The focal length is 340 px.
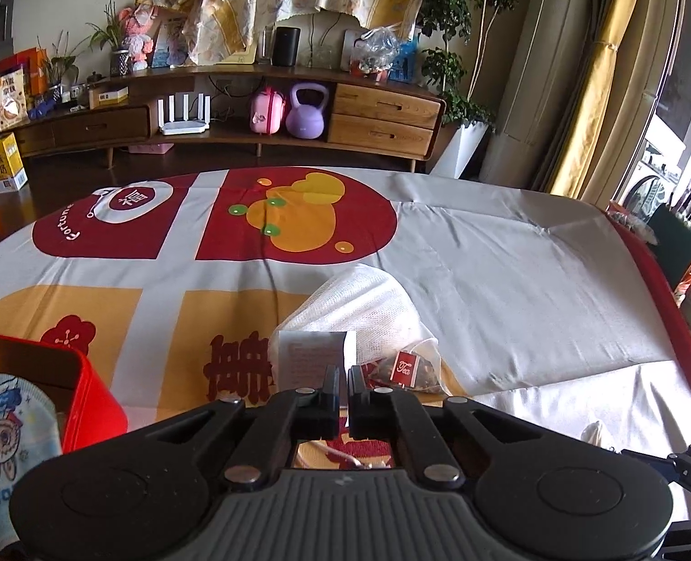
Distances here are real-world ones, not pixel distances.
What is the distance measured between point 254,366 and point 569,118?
180.1 cm

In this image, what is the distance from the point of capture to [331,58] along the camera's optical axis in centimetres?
149.8

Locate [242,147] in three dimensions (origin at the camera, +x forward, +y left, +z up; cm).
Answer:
(163.6, 53.5, 70.0)

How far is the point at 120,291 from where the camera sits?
0.798ft

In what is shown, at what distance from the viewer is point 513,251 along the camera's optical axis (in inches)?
15.92

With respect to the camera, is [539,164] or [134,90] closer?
[134,90]

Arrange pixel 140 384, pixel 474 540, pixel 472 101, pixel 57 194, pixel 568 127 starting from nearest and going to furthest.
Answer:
pixel 474 540 < pixel 140 384 < pixel 57 194 < pixel 568 127 < pixel 472 101

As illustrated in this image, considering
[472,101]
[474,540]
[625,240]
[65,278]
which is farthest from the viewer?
[472,101]

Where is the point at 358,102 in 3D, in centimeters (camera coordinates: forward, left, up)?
(136.9, -5.8, 79.3)

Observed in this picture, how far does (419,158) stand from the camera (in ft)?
5.221

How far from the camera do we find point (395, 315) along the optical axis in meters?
0.250

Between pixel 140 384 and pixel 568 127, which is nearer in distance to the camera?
pixel 140 384

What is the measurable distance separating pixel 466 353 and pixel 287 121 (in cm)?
145.7

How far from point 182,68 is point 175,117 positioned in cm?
26.0

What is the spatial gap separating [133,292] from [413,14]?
5.482 ft

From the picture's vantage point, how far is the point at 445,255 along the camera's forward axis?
0.364 metres

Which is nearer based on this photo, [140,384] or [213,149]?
[140,384]

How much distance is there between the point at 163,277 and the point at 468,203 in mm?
420

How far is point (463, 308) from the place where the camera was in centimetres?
30.3

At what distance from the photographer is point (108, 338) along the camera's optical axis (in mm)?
208

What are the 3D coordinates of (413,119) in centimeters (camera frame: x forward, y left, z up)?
(144.7, -31.6, 75.4)

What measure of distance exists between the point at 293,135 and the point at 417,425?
5.187 feet

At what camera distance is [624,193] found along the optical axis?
4.495 ft
